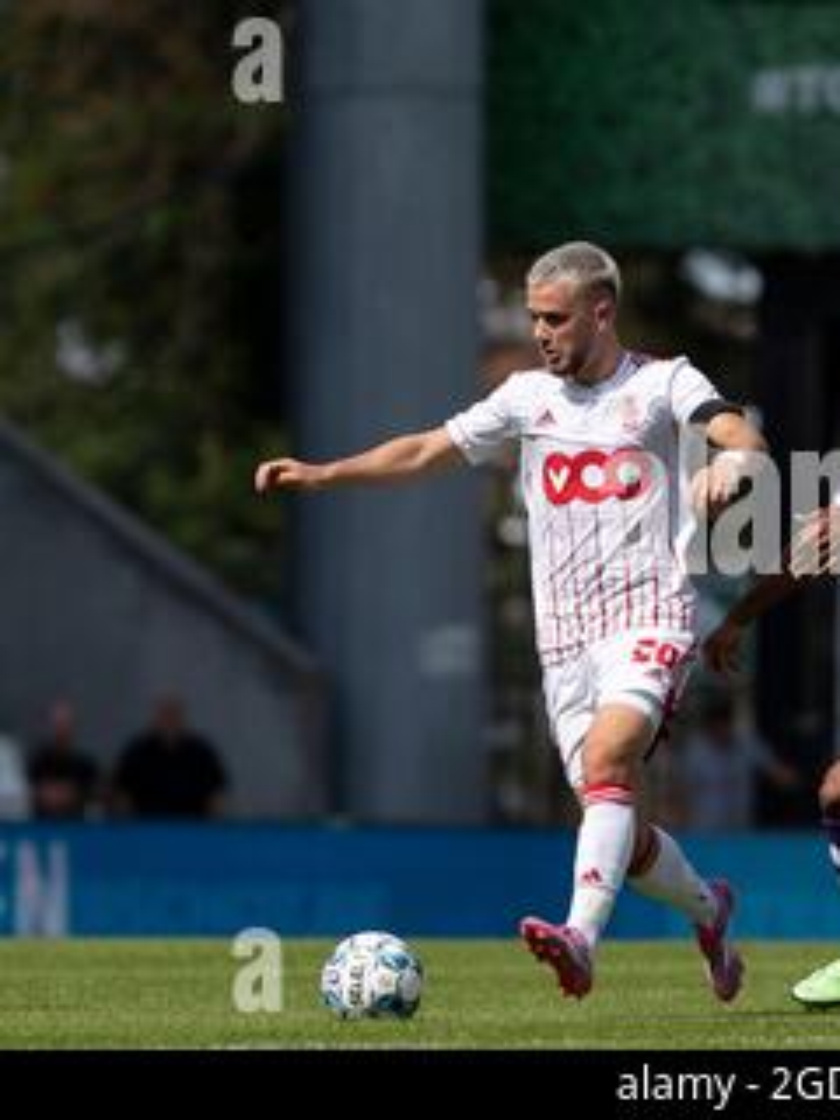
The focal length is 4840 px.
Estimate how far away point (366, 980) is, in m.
13.852
